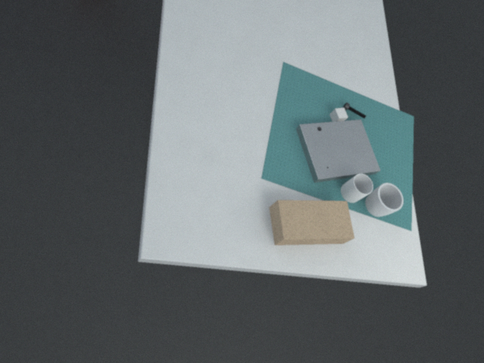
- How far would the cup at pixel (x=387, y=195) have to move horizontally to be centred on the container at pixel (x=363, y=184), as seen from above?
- 72 millimeters.
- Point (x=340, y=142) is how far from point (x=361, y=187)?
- 122 millimeters.
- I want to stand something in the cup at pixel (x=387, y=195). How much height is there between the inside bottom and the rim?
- 52 millimeters.
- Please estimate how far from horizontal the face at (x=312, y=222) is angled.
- 0 deg.
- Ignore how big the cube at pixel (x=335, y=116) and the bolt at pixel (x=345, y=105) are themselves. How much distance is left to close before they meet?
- 18 millimeters.
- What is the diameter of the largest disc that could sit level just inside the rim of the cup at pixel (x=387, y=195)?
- 60 millimeters.
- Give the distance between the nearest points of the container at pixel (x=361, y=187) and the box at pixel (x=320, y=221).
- 34 millimeters.
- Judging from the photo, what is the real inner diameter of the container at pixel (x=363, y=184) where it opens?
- 49 millimeters.
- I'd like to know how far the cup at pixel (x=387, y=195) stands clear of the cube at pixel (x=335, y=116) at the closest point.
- 192 millimeters.
